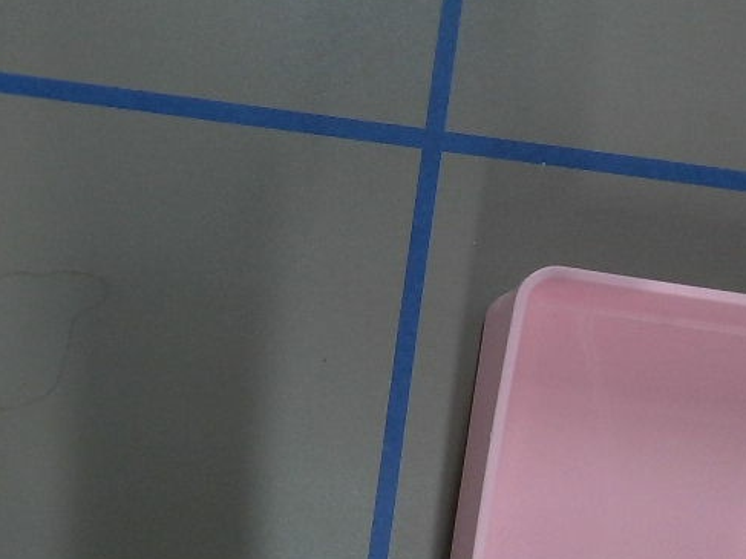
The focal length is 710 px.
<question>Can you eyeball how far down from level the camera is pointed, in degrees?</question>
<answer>88</answer>
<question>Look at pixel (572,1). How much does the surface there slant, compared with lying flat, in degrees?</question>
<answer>0</answer>
